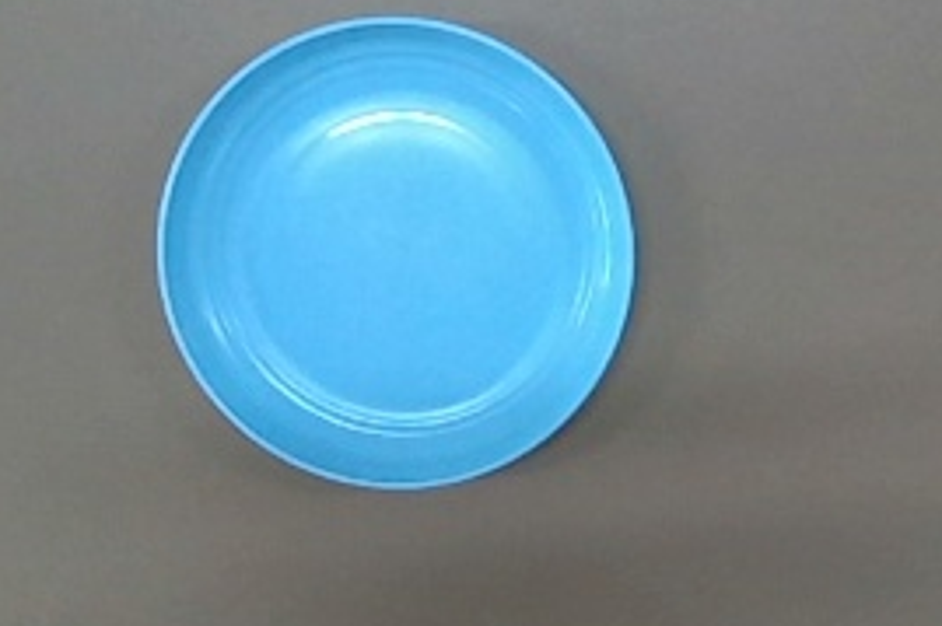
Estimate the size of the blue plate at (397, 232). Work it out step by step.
True size ≈ 19.6 cm
Edges: (162, 253), (632, 253)
Size in pixels = 632 − 162 = 470 px
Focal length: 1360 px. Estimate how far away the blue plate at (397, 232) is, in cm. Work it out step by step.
Distance from the camera = focal length × true size / size in pixels = 1360 × 19.6 / 470 = 56.7 cm
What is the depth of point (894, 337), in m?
0.592
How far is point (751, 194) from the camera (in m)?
0.585
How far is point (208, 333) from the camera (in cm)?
57.5
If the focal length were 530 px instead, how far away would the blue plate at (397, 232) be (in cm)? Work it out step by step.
Distance from the camera = focal length × true size / size in pixels = 530 × 19.6 / 470 = 22.1 cm
